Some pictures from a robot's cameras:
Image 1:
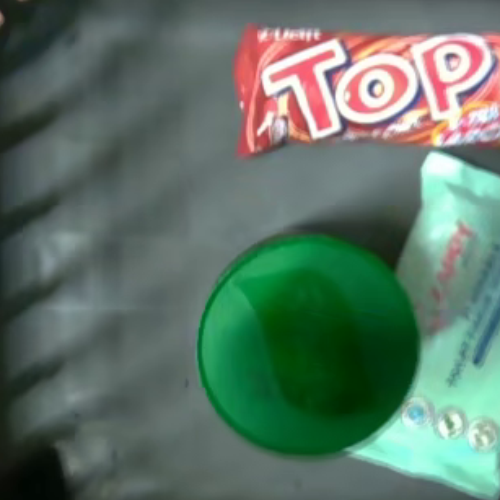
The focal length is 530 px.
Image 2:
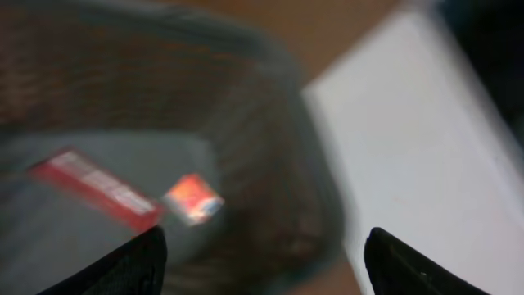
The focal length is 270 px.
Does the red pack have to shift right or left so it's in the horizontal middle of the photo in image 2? right
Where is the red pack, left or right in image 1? right
